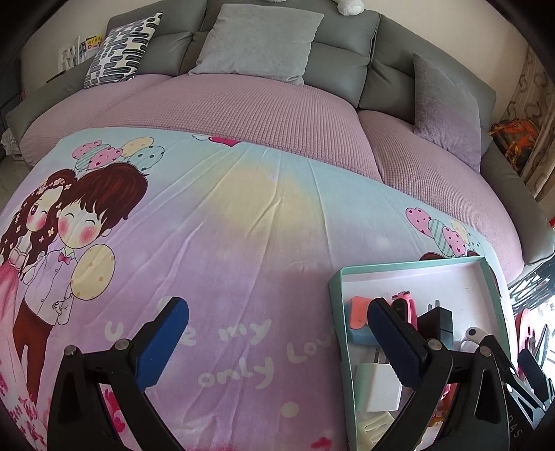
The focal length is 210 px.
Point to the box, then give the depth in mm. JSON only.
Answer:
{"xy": [338, 312], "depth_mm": 165}

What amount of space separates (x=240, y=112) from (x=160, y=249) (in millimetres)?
337

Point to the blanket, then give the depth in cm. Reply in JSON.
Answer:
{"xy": [242, 222], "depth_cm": 22.0}

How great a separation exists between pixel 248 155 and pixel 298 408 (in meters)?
0.306

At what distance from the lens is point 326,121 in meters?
0.428

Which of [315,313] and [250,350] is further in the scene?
[315,313]

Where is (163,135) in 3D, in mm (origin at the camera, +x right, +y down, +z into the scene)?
(-191, -176, 294)

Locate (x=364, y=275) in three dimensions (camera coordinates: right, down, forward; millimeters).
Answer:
(85, 36, 193)

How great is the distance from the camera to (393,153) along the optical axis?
439 millimetres

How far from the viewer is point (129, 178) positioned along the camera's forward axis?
226 millimetres

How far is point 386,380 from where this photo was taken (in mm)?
125

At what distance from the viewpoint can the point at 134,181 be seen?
22.5cm

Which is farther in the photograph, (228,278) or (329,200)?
(329,200)

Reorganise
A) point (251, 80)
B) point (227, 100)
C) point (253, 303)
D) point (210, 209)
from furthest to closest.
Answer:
1. point (251, 80)
2. point (227, 100)
3. point (210, 209)
4. point (253, 303)

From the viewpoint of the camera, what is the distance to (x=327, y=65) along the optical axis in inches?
23.27

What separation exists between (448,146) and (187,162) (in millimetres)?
853

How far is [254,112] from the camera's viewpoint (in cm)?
39.0

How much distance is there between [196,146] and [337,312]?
287 millimetres

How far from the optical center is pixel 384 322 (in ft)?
0.287
